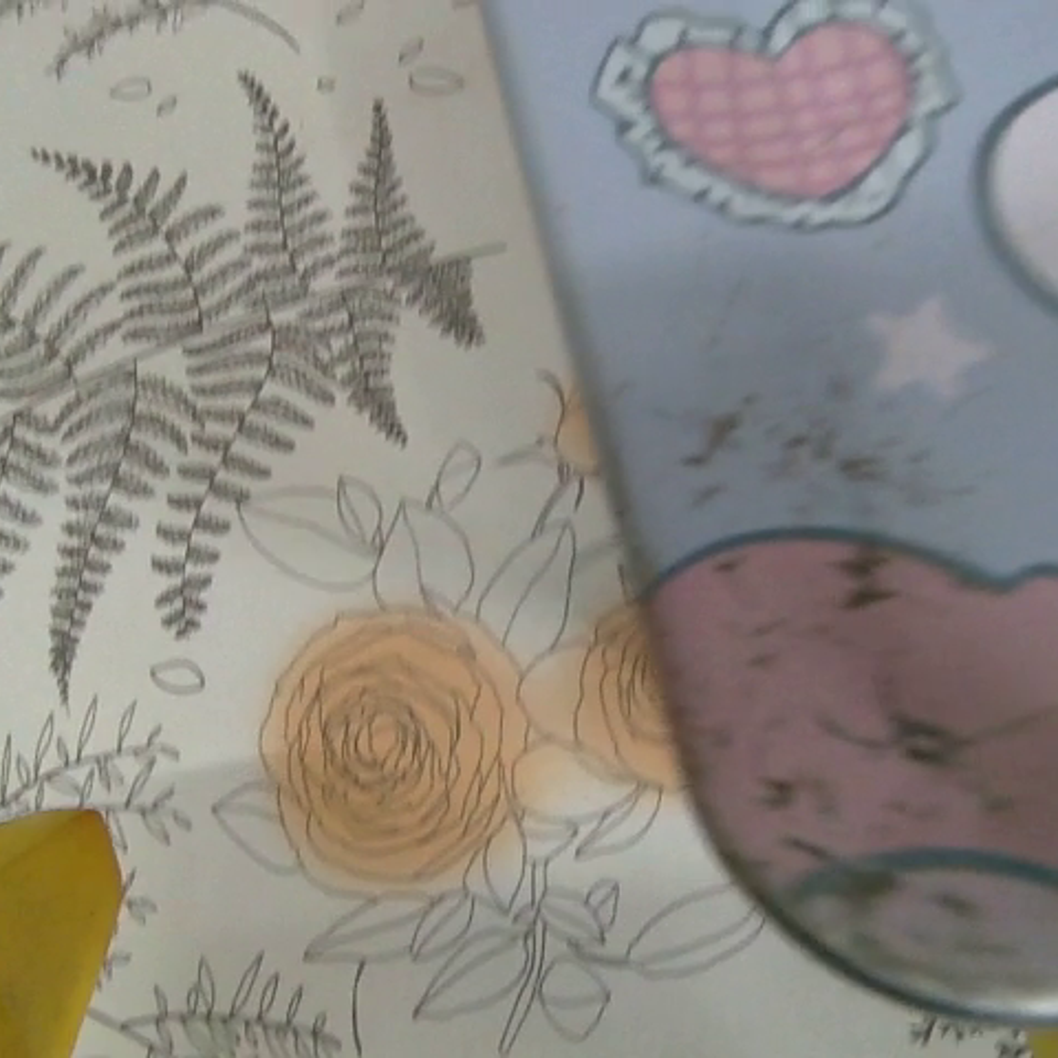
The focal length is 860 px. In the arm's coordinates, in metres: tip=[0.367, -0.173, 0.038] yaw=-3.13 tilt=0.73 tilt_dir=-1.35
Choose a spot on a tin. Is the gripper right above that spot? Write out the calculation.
Tin: pixel (915, 554)
Going straight down, the gripper lands at: (572, 827)
Offset right in the image ~ 0.045 m
Offset up in the image ~ 0.032 m
Image right, in the arm's axes = (cos(yaw), sin(yaw)) = (cos(-3.13), sin(-3.13)) = (-1.000, -0.012)
Image up, in the arm's axes = (-sin(yaw), cos(yaw)) = (0.012, -1.000)
Move = offset right * image right + offset up * image up = 0.045 * (-1.000, -0.012) + 0.032 * (0.012, -1.000) = (-0.045, -0.033) m
New position = tip + move = (0.367, -0.173) + (-0.045, -0.033) = (0.322, -0.206) m
Distance to move = sqrt((-0.045)**2 + (-0.033)**2) = 0.056 m
Lined up (within 0.02 m)? 0.056 >= 0.02, so no
